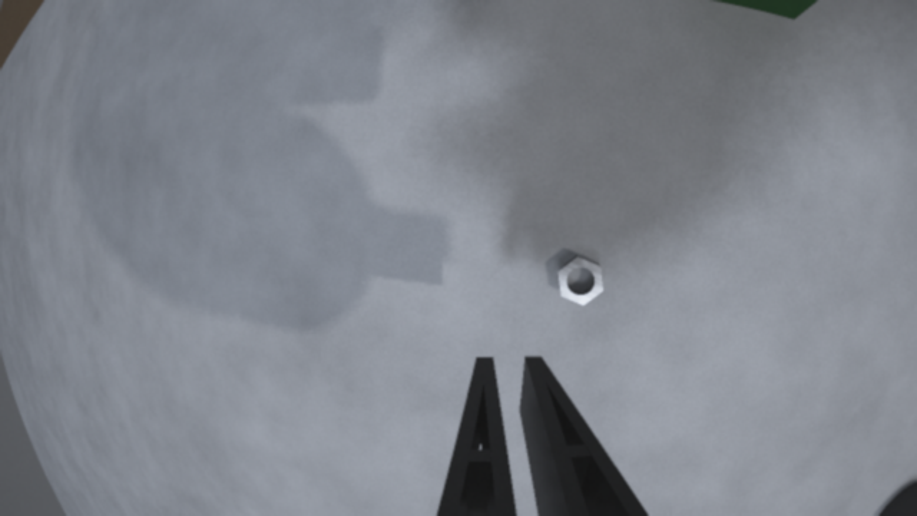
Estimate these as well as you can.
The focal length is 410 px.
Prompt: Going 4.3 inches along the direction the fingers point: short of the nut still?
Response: no

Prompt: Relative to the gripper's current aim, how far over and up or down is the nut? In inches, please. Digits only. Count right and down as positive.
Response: (+1.2, +0.0)

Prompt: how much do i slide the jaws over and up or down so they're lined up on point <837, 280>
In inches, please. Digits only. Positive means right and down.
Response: (+4.8, -0.4)

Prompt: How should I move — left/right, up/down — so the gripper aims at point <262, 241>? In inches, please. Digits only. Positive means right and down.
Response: (-3.5, -0.2)

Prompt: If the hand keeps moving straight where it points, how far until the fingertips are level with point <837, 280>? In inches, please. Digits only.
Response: 1.0

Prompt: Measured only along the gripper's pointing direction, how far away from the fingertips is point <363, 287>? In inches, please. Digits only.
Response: 2.7

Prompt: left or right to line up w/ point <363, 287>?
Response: left

